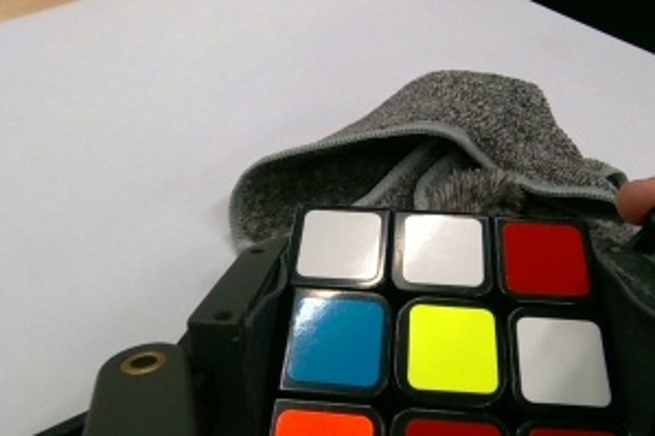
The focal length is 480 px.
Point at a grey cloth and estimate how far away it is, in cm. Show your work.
Pixel: (461, 147)
Edges: (260, 161), (582, 154)
Size in pixels = sqrt((582 - 260)^2 + (161 - 154)^2) = 322 px
Physical size: about 14.8 cm
Distance from the camera = focal length * physical size / size in pixels = 480 * 14.8 / 322 = 22.1 cm
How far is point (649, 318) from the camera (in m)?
0.063
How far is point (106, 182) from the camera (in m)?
0.233
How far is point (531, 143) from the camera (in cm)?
22.8
